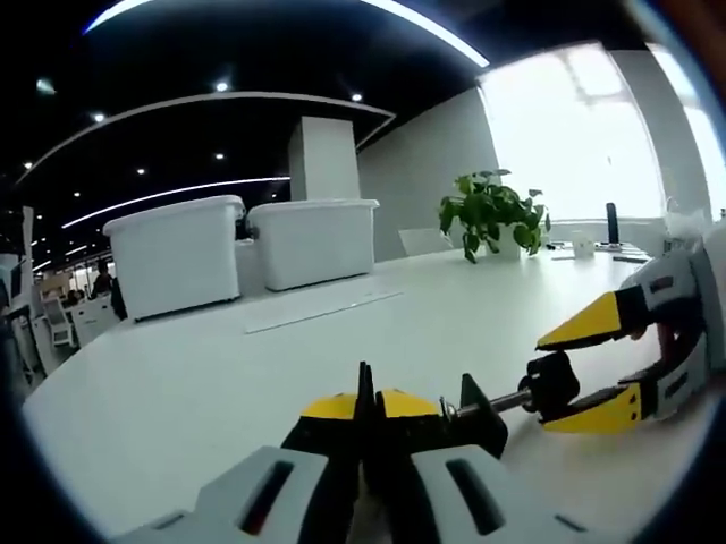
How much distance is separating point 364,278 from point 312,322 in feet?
1.26

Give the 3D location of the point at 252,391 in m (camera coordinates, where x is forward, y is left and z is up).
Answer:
(0.167, 0.099, -0.097)

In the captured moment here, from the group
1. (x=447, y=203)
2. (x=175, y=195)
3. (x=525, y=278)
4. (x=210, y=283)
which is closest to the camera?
(x=525, y=278)

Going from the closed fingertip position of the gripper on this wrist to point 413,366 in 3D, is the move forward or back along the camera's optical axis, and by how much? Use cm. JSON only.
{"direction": "forward", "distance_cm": 6.8}

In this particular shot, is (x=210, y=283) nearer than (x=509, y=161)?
Yes

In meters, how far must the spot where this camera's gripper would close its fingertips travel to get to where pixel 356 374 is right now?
0.07

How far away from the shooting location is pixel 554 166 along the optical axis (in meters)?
1.56

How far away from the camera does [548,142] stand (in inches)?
60.07

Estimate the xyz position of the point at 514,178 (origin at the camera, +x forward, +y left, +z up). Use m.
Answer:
(1.978, -1.471, 1.002)

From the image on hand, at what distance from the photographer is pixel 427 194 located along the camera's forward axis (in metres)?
3.05

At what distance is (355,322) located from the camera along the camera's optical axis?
0.33m

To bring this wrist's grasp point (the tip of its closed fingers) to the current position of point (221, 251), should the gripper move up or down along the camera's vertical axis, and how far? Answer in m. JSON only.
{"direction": "up", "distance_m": 0.116}

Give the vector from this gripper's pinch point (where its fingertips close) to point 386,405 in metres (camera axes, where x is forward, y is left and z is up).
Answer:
(-0.043, -0.009, 0.002)

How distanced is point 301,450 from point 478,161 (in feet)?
9.42

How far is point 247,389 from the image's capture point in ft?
0.56

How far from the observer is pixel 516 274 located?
1.586 feet

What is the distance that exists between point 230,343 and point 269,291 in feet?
1.38

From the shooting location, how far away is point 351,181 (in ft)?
9.85

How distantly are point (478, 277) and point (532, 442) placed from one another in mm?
483

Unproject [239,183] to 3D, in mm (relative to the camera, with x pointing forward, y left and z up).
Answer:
(4502, 2922, 2096)

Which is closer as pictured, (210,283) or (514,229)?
(210,283)

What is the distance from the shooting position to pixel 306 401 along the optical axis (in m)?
0.15

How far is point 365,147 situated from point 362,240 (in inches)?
158.38

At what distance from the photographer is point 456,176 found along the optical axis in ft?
8.47

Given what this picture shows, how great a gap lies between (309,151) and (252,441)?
3.12 m

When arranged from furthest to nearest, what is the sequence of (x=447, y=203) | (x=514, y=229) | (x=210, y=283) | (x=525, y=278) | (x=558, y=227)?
(x=558, y=227) → (x=447, y=203) → (x=514, y=229) → (x=210, y=283) → (x=525, y=278)
